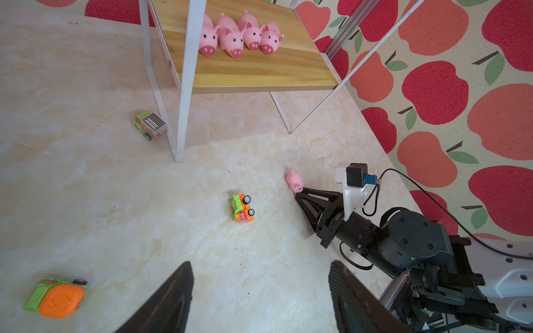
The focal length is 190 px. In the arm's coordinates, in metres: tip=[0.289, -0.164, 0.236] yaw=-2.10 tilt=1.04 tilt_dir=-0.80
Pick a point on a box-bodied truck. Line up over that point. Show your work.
Box-bodied truck: at (150, 125)
Where the gripper would land: (197, 273)
Gap right in the picture ≈ -0.107 m
Gap up in the picture ≈ 0.192 m
Picture right, in the arm's axes = (cos(yaw), sin(yaw)) = (cos(-2.10), sin(-2.10)) = (-0.505, -0.863)
Picture up, in the arm's axes = (-sin(yaw), cos(yaw)) = (0.863, -0.505)
Move = gap right · picture right + gap up · picture up = -0.107 · (-0.505, -0.863) + 0.192 · (0.863, -0.505) = (0.220, -0.005) m
Target = tip + move = (0.289, -0.164) + (0.220, -0.005) = (0.509, -0.169) m
Length of the move = √(0.220² + (-0.005)²) = 0.220 m
Lined up before moving (within 0.02 m)? 0.220 ≥ 0.02, so no
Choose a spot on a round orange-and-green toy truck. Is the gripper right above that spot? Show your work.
Round orange-and-green toy truck: at (56, 297)
Where the gripper would land: (197, 273)
Gap right in the picture ≈ -0.136 m
Gap up in the picture ≈ -0.018 m
Picture right, in the arm's axes = (cos(yaw), sin(yaw)) = (cos(-2.10), sin(-2.10)) = (-0.505, -0.863)
Picture up, in the arm's axes = (-sin(yaw), cos(yaw)) = (0.863, -0.505)
Move = gap right · picture right + gap up · picture up = -0.136 · (-0.505, -0.863) + (-0.018) · (0.863, -0.505) = (0.053, 0.126) m
Target = tip + move = (0.289, -0.164) + (0.053, 0.126) = (0.342, -0.038) m
Length of the move = √(0.053² + 0.126²) = 0.137 m
Lined up (within 0.02 m)? 0.137 ≥ 0.02, so no
